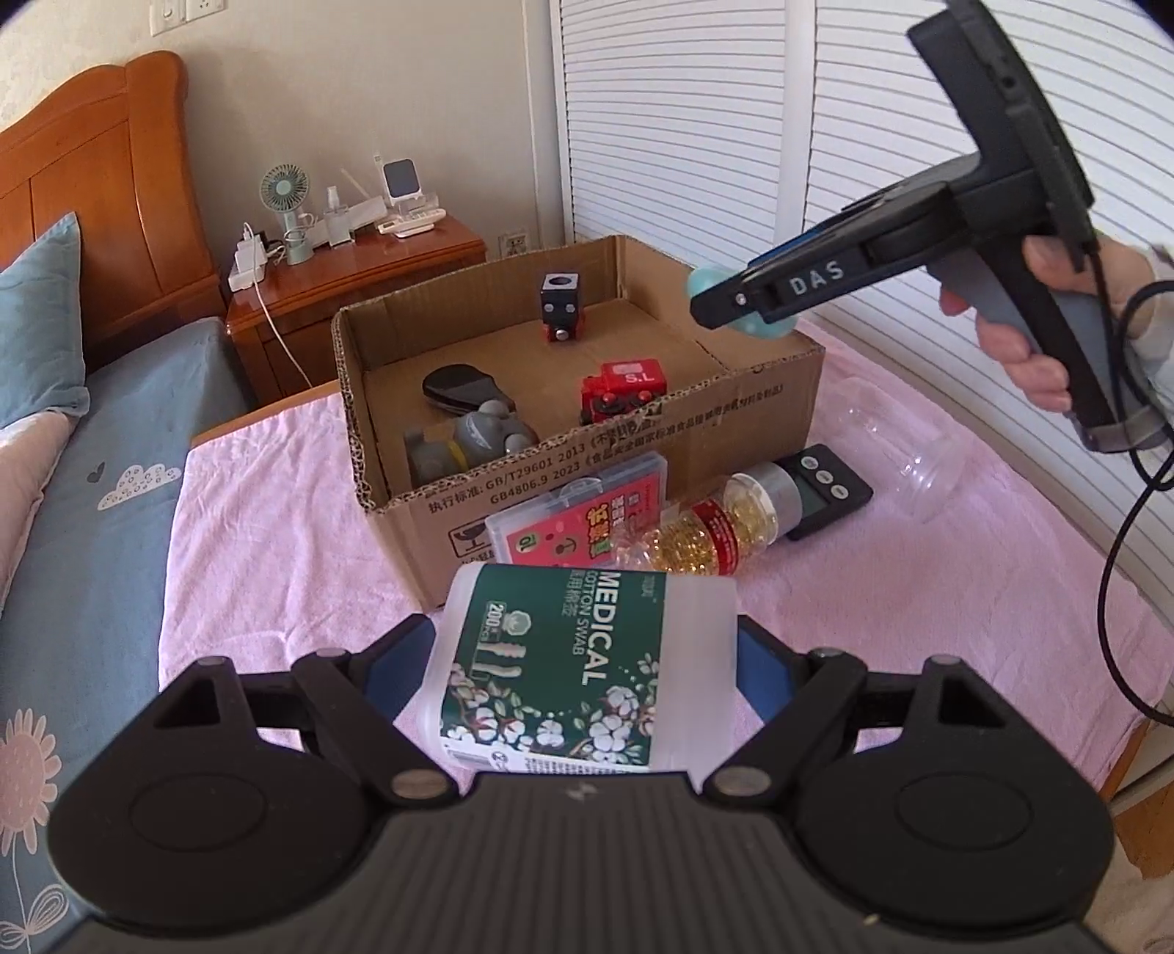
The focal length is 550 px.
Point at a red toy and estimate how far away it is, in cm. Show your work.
Position in the image: (622, 386)
Edges: (580, 399), (663, 372)
Span in pixels = √((663 - 580)² + (399 - 372)²) = 87 px
Actual span ≈ 5.3 cm
Distance = focal length · actual span / span in pixels = 550 · 5.3 / 87 = 33.5 cm
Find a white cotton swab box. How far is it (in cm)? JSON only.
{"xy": [580, 661], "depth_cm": 13.3}
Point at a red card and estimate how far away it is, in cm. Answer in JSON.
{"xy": [580, 507], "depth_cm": 24.3}
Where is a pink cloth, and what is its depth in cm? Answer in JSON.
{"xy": [294, 514], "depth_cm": 32.0}
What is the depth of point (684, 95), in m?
0.72
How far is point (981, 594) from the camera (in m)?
0.24
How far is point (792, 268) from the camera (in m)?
0.16
